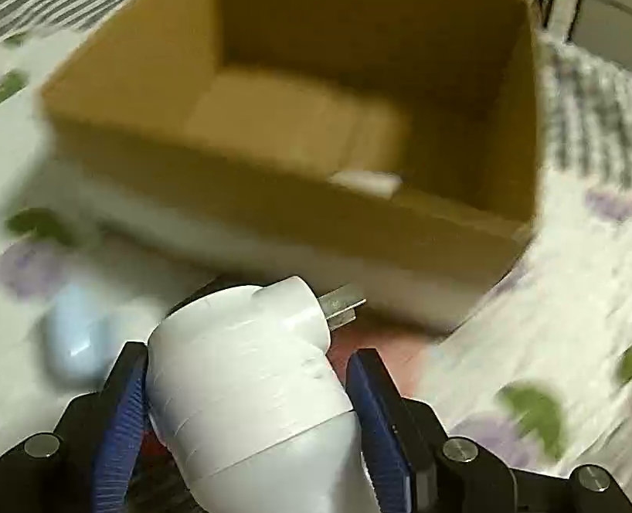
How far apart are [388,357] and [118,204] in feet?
0.521

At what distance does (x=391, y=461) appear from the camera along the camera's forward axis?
0.263 ft

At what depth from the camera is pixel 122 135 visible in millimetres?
180

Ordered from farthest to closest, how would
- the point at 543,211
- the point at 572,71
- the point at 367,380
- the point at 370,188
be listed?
the point at 572,71 → the point at 543,211 → the point at 370,188 → the point at 367,380

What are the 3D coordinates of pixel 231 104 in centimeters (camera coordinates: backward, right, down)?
(-33.2, -6.0, -11.1)

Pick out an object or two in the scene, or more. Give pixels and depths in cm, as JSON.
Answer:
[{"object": "open cardboard box", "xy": [299, 185], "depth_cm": 17.7}]

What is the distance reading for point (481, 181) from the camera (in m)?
0.285

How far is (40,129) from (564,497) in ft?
1.211

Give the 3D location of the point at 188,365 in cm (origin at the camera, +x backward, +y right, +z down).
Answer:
(-10.1, -2.8, 2.4)

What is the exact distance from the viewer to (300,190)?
0.589 feet

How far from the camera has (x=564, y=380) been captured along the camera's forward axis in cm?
22.5

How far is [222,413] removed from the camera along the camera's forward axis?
9.5cm

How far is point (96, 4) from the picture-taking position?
1.314 ft

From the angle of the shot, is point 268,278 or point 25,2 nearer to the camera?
point 268,278

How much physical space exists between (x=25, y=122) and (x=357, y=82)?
25.8 centimetres

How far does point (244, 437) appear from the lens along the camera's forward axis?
0.093 meters

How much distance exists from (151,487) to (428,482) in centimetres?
15.4

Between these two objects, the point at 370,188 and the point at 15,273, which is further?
the point at 15,273
